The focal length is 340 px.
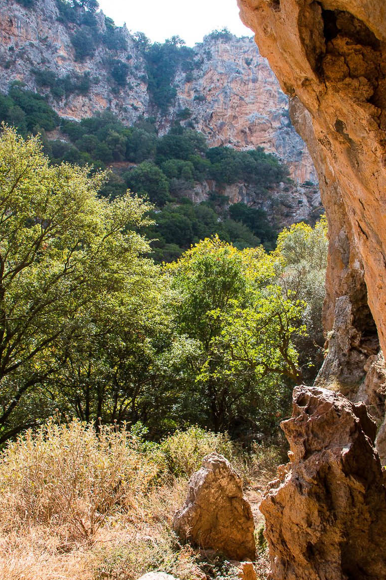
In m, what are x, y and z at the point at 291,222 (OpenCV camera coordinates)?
(13.26, -9.05, 46.30)

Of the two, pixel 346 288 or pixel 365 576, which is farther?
pixel 346 288

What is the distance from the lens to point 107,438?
21.9 feet

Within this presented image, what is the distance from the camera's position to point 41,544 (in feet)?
12.4

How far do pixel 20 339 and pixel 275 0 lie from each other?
30.6 ft

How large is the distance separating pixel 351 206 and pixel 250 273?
11.5m

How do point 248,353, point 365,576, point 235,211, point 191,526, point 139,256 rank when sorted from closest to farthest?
point 365,576
point 191,526
point 248,353
point 139,256
point 235,211

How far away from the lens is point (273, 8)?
3323 mm

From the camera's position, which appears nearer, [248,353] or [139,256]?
[248,353]

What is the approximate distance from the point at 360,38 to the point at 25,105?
2130 inches

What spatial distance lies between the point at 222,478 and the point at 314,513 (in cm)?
177

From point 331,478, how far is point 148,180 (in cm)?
4533

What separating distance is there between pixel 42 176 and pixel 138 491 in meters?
9.02

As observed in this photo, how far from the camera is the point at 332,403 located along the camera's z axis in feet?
9.46

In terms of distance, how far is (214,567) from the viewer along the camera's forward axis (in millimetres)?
3747

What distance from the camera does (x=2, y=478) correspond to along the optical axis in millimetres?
4758

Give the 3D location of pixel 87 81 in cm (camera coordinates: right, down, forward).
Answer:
(-1743, -3431, 5630)

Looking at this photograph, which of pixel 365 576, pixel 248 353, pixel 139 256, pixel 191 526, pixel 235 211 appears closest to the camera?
pixel 365 576

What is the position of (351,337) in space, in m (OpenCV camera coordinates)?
(3.63, 1.09, 7.85)

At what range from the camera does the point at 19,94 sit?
46.1m

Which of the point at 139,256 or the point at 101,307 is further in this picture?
the point at 139,256

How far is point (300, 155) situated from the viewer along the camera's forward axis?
57.2m

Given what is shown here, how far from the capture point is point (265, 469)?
26.4 feet
